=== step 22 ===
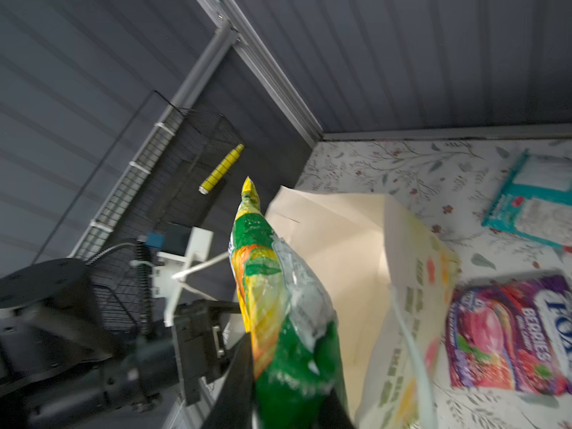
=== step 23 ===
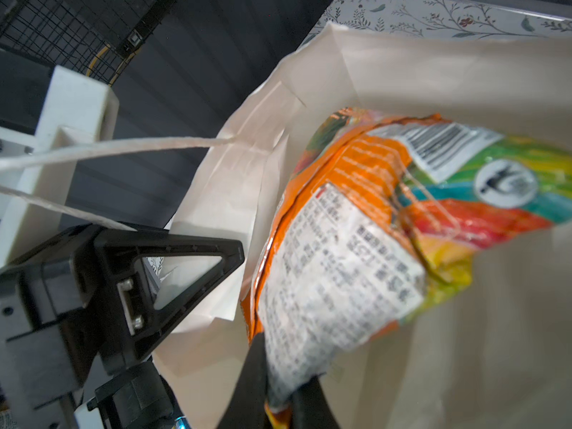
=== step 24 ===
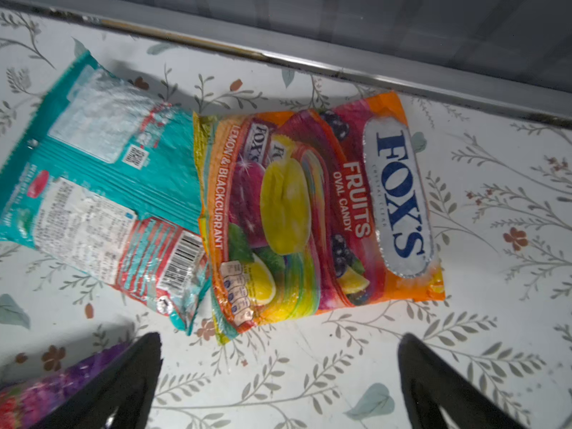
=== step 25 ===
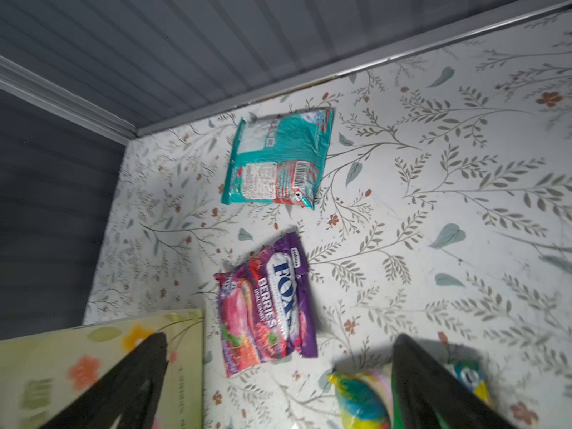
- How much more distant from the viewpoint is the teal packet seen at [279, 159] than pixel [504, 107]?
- 3.5 inches
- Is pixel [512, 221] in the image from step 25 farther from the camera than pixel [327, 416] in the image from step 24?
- yes
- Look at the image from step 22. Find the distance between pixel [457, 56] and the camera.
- 15.8 inches
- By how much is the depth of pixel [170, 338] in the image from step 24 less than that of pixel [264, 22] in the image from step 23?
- 11.9 inches
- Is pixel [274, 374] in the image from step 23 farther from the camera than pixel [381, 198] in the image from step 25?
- no
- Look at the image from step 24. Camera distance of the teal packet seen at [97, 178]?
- 5.8 inches
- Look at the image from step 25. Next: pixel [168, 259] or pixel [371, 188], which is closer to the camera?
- pixel [371, 188]
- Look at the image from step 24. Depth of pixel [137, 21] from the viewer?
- 8.0 inches
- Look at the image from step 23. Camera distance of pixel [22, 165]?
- 3.6 inches
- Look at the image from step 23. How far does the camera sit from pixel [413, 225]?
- 2.5 inches
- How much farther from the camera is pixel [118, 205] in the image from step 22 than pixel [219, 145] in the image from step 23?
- 12.1 inches
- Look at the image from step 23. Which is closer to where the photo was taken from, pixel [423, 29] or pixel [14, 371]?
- pixel [14, 371]
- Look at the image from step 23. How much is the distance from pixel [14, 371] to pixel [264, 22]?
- 22.3 inches
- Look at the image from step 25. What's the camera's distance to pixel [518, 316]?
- 8.1 inches
